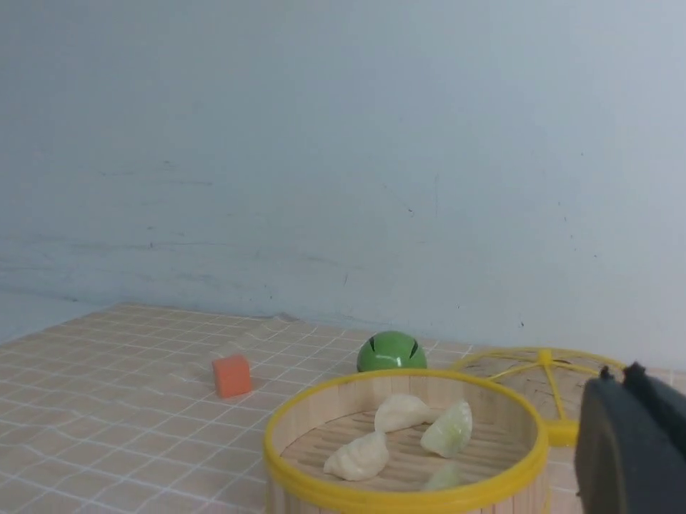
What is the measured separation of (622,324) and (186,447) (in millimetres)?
524

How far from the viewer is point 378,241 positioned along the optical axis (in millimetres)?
905

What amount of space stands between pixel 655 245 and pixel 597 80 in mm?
201

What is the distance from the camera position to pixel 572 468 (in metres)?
0.567

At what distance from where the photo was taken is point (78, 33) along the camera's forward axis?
1.063m

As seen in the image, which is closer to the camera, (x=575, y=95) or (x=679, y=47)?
(x=679, y=47)

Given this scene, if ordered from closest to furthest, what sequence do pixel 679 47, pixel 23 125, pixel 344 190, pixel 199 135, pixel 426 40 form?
pixel 679 47 → pixel 426 40 → pixel 344 190 → pixel 199 135 → pixel 23 125

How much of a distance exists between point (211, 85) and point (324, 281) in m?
0.333

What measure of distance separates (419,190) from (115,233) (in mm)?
569

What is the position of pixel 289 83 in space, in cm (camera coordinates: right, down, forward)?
(-7.3, -24.1, 90.6)

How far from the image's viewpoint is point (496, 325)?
85.6cm

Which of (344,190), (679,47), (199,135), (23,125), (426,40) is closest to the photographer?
(679,47)

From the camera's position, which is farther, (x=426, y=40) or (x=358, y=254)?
(x=358, y=254)

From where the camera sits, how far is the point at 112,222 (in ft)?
3.724

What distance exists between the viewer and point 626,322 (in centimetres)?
77.8

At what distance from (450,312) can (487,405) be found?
0.299m

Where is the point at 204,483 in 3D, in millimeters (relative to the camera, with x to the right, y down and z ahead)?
(-125, 207, 592)

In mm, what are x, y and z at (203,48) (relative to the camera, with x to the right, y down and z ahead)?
(-202, -304, 959)

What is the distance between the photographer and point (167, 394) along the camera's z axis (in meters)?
0.808

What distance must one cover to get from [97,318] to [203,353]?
327 millimetres

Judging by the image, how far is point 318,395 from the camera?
0.597 m

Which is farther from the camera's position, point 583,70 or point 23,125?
point 23,125

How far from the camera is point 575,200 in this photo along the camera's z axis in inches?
30.24
